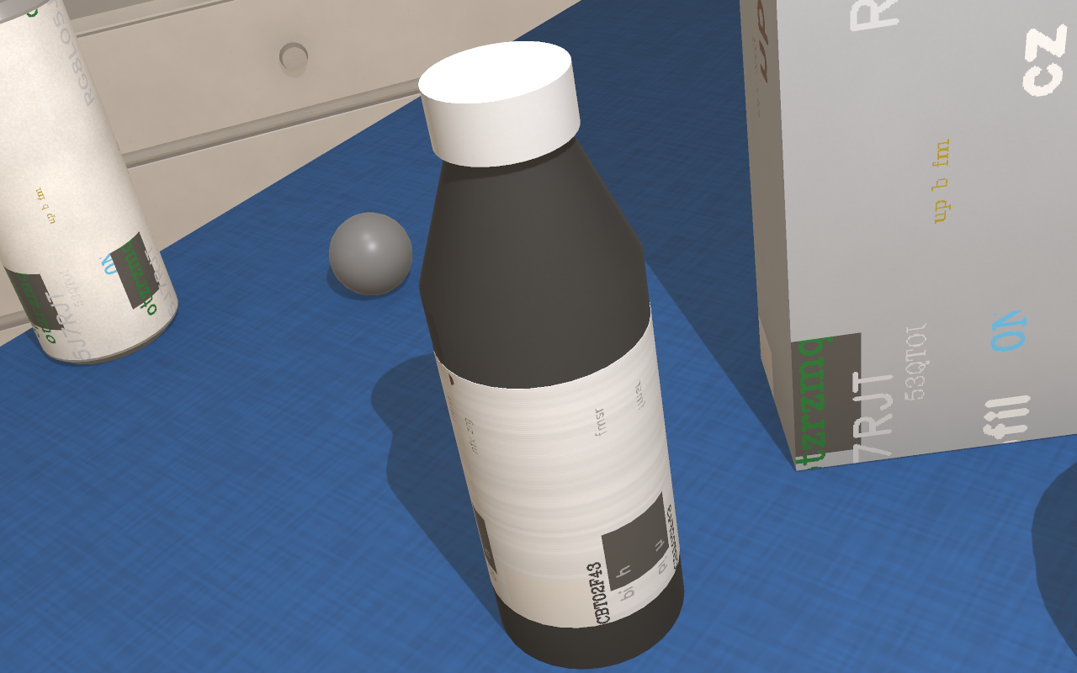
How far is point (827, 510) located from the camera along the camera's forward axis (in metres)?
0.321

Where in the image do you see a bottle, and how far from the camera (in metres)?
[548, 362], 0.237 metres

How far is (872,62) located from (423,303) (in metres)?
0.116

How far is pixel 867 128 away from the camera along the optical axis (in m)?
0.276

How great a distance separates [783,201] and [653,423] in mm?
68

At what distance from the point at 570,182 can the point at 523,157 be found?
0.013m

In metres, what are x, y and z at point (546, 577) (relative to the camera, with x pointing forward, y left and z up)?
(0.273, -0.002, -0.056)

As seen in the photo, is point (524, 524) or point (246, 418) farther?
point (246, 418)

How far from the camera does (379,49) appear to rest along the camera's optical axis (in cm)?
119.7

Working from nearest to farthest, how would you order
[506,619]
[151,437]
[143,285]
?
[506,619]
[151,437]
[143,285]

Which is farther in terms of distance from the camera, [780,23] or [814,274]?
[814,274]

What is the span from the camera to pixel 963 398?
1.055 ft

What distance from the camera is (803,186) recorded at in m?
0.284

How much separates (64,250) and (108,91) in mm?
800

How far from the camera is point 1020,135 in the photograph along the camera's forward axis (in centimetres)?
27.8

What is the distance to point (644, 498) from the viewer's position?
10.53 inches

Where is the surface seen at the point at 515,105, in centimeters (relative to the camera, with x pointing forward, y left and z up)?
(21.7, 0.4, 4.2)

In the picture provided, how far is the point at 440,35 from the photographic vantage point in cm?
120.8
